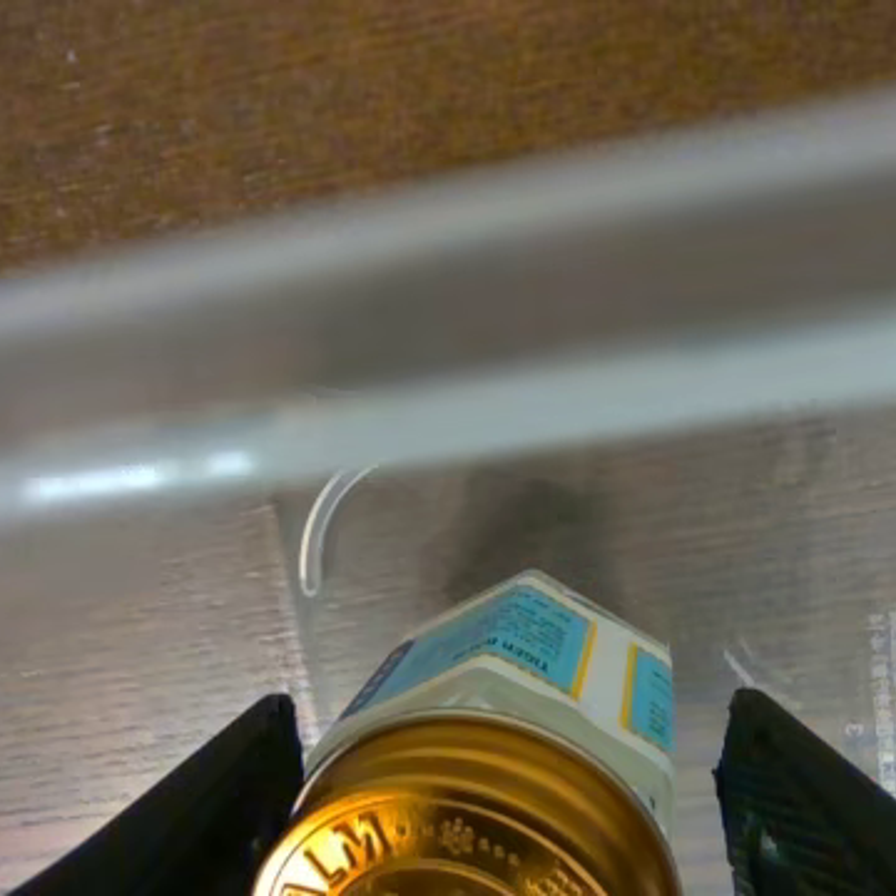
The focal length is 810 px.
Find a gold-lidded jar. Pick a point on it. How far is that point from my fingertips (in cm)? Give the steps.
Where the fingertips would meet: at (513, 735), depth ~ 9.5 cm
Gold-lidded jar: at (459, 805), depth ~ 6.8 cm
Ahead = object depth - fingertip depth = 6.8 - 9.5 = -2.7 cm
Right of the fingertips ~ -0.4 cm
Down from the fingertips ~ -0.4 cm
Total distance = sqrt(ahead**2 + right**2 + down**2) = sqrt((-2.7)**2 + (-0.4)**2 + (-0.4)**2) = 2.8 cm
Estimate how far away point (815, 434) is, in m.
0.115
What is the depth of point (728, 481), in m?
0.117
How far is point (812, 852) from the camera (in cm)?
6.9
